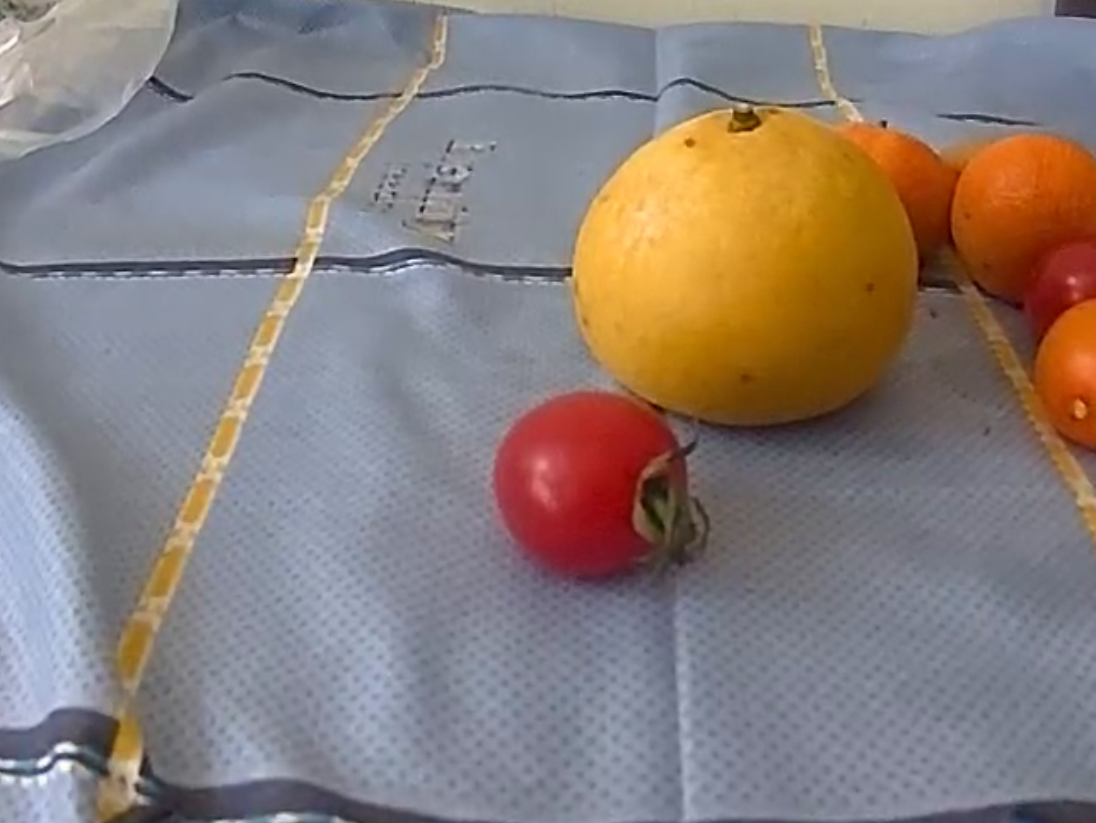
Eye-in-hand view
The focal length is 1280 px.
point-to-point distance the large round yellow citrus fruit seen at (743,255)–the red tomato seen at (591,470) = 5 cm.
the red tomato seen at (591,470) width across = 3 cm.
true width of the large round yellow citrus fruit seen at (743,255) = 6 cm.
